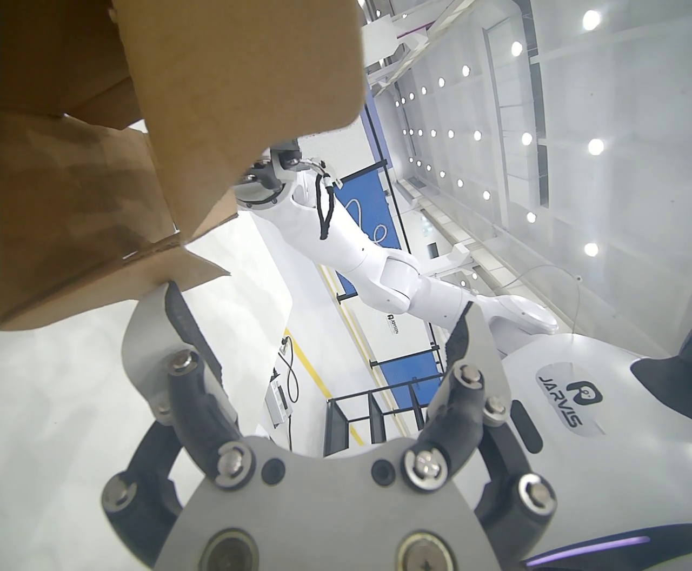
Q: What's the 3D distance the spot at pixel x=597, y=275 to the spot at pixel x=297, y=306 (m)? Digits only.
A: 4.54
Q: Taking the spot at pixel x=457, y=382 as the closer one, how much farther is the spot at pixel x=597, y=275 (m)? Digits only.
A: 3.57
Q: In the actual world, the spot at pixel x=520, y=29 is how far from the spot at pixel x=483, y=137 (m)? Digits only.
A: 1.74
